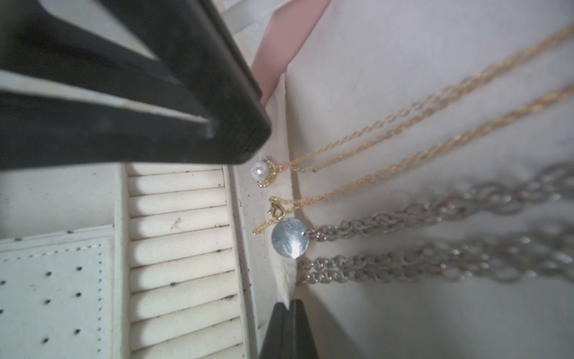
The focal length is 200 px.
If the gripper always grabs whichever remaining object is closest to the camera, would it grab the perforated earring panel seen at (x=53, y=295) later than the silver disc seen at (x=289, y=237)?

yes

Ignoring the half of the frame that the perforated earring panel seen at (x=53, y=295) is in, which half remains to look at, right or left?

right

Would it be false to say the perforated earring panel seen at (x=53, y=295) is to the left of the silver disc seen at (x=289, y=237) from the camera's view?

no

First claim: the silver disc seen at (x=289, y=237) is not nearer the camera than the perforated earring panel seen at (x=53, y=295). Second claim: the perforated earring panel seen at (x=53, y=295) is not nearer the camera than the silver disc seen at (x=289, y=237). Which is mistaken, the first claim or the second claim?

the first claim

